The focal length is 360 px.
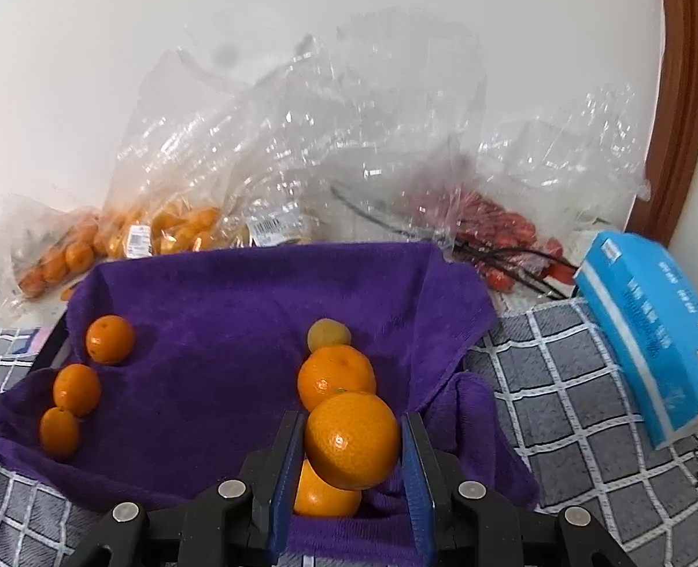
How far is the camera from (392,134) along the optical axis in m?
0.23

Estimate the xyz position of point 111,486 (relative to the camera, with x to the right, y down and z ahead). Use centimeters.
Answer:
(-12.4, 9.9, 13.1)

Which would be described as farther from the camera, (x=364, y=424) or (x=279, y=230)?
(x=279, y=230)

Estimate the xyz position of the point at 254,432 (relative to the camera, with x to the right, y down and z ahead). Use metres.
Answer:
(-0.056, 0.086, 0.192)

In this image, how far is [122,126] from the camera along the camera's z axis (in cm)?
35.3

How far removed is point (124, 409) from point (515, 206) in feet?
1.25

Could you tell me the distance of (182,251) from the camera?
32.1cm

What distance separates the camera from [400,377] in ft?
0.70

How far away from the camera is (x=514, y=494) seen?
14.2cm

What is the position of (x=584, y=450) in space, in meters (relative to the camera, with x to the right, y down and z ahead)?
(0.139, 0.092, 0.158)

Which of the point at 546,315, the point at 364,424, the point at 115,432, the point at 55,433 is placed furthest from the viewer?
the point at 546,315

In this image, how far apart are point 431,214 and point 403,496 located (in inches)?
8.20

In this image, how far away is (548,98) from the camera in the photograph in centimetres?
32.8

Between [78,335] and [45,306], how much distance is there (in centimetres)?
15.0

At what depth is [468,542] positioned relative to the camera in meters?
0.06

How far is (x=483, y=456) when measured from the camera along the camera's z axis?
5.60 inches

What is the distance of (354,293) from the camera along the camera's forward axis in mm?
274

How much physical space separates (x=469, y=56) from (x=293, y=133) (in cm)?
15.3

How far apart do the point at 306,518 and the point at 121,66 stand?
48.1cm

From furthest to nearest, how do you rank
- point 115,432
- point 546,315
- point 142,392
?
point 546,315
point 142,392
point 115,432

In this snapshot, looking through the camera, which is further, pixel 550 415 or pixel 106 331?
pixel 106 331

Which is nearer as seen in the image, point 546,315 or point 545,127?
point 546,315

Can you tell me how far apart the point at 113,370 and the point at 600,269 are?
15.06 inches
